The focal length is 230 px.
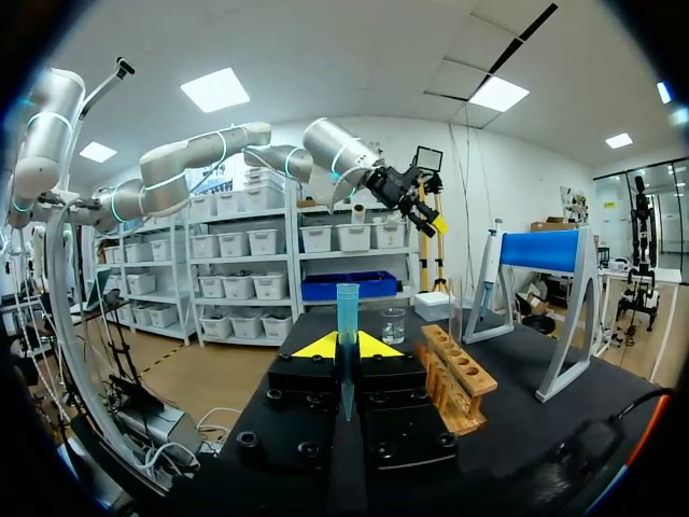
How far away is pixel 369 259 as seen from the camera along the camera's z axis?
2550 mm

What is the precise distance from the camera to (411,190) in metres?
0.454

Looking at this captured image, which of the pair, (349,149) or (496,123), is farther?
(496,123)

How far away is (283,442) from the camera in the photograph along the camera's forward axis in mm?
54

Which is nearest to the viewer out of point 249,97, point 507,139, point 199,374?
point 199,374

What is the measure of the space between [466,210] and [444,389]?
279.9cm

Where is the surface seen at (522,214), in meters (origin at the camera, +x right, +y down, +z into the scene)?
(2.592, -0.545, 2.634)

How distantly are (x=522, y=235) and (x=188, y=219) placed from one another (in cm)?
261.8

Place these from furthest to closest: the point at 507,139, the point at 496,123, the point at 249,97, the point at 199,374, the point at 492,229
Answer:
the point at 507,139, the point at 496,123, the point at 249,97, the point at 199,374, the point at 492,229

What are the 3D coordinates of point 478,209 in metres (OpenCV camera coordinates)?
(1.697, -0.549, 2.600)

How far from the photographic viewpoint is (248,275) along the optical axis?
2197 millimetres

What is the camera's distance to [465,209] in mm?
2583

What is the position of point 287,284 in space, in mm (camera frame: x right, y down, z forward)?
(-594, 325, 2144)

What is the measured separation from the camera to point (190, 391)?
1162 mm

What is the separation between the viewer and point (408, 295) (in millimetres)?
2069

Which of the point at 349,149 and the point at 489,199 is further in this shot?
the point at 489,199

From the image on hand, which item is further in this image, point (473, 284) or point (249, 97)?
point (473, 284)

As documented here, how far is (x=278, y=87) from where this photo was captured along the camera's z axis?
1.783 m

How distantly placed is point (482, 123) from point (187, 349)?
467.5 cm

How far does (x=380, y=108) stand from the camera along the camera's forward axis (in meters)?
2.331

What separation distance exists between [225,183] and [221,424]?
2572 mm

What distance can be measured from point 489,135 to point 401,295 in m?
2.750

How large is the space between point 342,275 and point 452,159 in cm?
202.7
